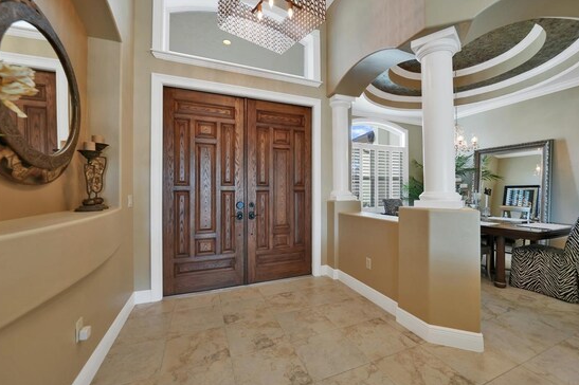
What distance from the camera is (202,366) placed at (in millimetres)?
1742

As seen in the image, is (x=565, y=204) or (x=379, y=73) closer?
(x=379, y=73)

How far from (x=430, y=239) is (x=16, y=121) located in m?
2.69

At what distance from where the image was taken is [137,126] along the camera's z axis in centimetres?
269

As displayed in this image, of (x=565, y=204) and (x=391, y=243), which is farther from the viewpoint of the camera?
(x=565, y=204)

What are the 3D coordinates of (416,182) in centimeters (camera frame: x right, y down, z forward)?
(331, -27, 605)

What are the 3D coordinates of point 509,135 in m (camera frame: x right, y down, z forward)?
(4.57, -1.18, 4.69)

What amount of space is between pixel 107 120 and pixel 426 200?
9.19 ft

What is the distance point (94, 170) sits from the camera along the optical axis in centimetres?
198

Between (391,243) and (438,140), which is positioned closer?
(438,140)

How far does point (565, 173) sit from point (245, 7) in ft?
18.5

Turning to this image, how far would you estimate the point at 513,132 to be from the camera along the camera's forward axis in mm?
4618

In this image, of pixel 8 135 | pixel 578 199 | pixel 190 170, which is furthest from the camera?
pixel 578 199

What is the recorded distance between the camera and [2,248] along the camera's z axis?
3.03ft

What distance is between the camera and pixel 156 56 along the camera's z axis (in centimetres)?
276

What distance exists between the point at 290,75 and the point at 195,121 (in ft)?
4.39

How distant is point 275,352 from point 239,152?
216 centimetres

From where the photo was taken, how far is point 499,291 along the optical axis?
2.78 metres

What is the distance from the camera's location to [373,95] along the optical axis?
5050mm

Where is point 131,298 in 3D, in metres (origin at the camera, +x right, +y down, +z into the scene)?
(-1.59, 1.08, 2.63)

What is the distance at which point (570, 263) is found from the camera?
243cm

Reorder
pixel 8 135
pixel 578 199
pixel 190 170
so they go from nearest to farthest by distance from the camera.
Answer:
pixel 8 135 < pixel 190 170 < pixel 578 199

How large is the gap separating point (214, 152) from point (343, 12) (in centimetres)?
244
